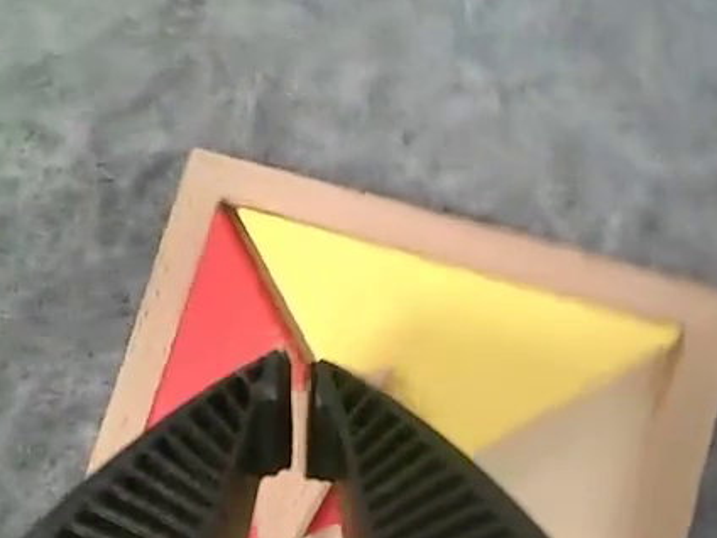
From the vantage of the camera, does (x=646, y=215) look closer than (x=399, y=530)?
No

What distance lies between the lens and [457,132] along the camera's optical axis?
0.174 meters

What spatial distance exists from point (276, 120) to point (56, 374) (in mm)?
76

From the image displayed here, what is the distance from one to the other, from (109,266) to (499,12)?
10.7 cm

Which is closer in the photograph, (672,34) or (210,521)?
(210,521)

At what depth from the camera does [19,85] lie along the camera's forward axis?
0.598ft

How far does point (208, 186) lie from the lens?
16.9 cm

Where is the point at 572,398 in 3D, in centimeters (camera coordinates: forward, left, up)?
(16.4, -4.5, -2.7)

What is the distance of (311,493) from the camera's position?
0.510ft

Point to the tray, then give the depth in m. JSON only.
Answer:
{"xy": [474, 249], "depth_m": 0.164}

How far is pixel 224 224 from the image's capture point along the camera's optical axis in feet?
0.551

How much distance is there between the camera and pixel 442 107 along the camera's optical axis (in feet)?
0.574

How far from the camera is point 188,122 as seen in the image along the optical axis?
178 mm

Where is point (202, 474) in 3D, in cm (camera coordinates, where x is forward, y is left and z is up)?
(9.9, 2.0, -2.6)

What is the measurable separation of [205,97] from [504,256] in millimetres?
78

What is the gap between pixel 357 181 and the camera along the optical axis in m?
0.174

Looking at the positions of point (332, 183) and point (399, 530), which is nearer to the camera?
point (399, 530)

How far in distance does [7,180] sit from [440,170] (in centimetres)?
10.2
